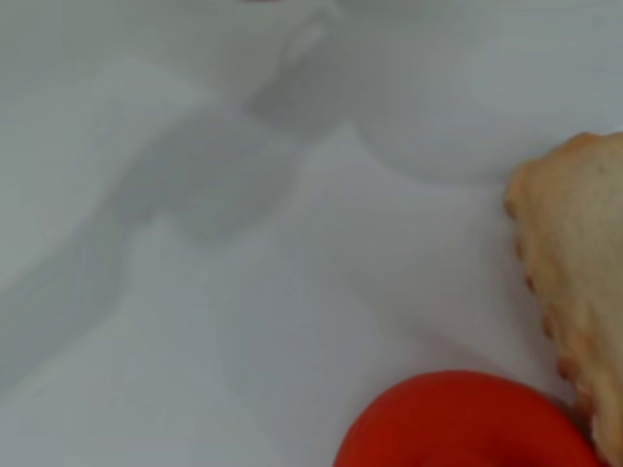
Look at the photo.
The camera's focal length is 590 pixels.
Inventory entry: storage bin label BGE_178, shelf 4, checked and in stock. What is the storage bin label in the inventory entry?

BGE_178

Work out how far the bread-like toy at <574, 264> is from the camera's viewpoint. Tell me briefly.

Estimated at 8.2 inches.

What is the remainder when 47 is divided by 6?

The remainder is 5, because 6 times 7 is 42 and 47 minus 42 is 5.

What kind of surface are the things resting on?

They are resting on a smooth, plain whitish-grey surface.

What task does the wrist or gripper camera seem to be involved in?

It seems to be moving over a table to reach for or handle objects, though no grasp is visible.

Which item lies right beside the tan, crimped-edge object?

A shiny red rounded object

